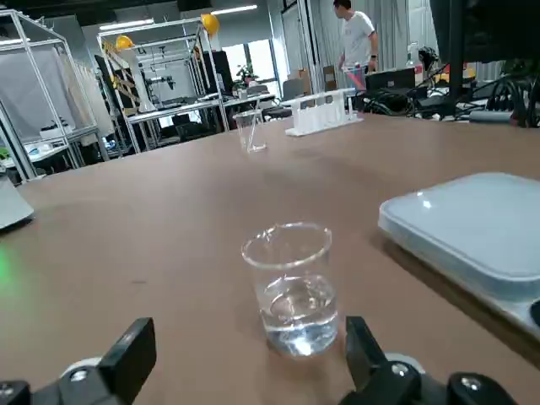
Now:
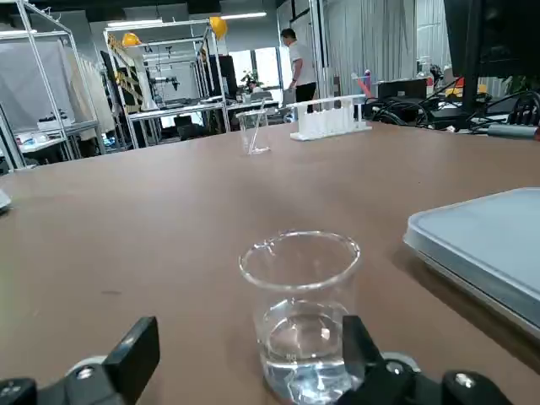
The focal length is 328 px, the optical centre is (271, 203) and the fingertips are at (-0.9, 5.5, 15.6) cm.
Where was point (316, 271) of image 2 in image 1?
[300, 252]
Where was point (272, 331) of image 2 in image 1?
[272, 302]
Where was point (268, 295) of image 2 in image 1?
[263, 270]
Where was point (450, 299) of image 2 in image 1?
[422, 275]
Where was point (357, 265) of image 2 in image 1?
[329, 245]
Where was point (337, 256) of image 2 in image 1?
[315, 240]
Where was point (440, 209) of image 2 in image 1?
[408, 196]
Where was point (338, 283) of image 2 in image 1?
[317, 259]
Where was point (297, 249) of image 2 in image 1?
[285, 237]
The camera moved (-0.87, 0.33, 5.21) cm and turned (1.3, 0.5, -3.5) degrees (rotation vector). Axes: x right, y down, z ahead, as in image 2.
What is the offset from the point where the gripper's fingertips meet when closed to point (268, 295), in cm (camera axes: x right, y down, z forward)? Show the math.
In image 1: (263, 270)
Lens distortion: small
Corrected for the turn = (263, 270) rotated by (-1.3, -0.5, 3.5) degrees = (256, 277)
Parallax in y = 277 - 295 = -18 px
Pixels from centre = 277 - 203 = 74 px
Depth = (focal length × move down - pixels from centre × move ahead) / parallax = (328 × 0.33 - 74 × 5.21) / (-18) = (108.24 - 385.54) / (-18) = -277.3 / (-18) = 15.4 cm
Right of the camera = (x - centre x) × depth / focal length = (268 - 271) × 15.4 / 328 = -0.1 cm
Down from the camera = (y - centre y) × depth / focal length = (295 - 203) × 15.4 / 328 = 4.3 cm
Offset = (right, down, depth) - fingertips = (-0.1, 4.3, 15.4) - (-0.9, 5.5, 15.6) = (0.8, -1.2, -0.2) cm
Would closing now pinch that exact spot? maybe
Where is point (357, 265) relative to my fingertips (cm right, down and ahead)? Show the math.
In image 1: (329, 245)
Lens distortion: small
Corrected for the turn = (329, 245) rotated by (-1.3, -0.5, 3.5) degrees = (323, 256)
Parallax in x = 323 - 357 = -34 px
Pixels from centre = 323 - 271 = 52 px
Depth = (focal length × move right - pixels from centre × move ahead) / parallax = (328 × (-0.87) - 52 × 5.21) / (-34) = (-285.36 - 270.92) / (-34) = -556.28 / (-34) = 16.4 cm
Right of the camera = (x - centre x) × depth / focal length = (357 - 271) × 16.4 / 328 = 4.3 cm
Down from the camera = (y - centre y) × depth / focal length = (265 - 203) × 16.4 / 328 = 3.1 cm
Offset = (right, down, depth) - fingertips = (4.3, 3.1, 16.4) - (-0.9, 5.5, 15.6) = (5.2, -2.4, 0.8) cm
Would closing now pinch that exact spot? no
